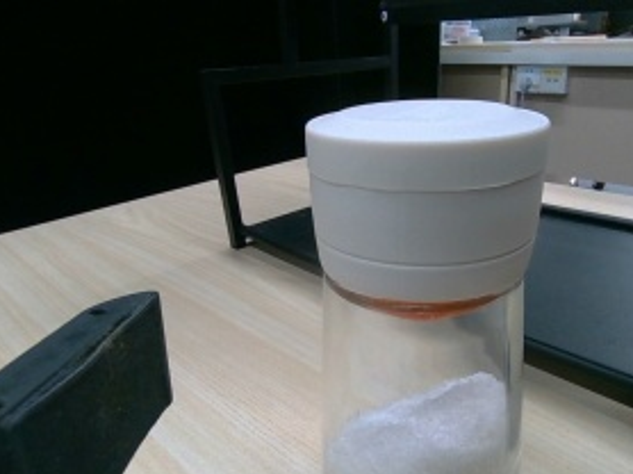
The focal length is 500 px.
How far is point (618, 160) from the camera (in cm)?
154.9
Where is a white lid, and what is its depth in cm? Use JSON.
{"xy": [424, 165], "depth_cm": 9.8}
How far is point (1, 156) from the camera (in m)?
1.096
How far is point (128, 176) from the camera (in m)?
1.320
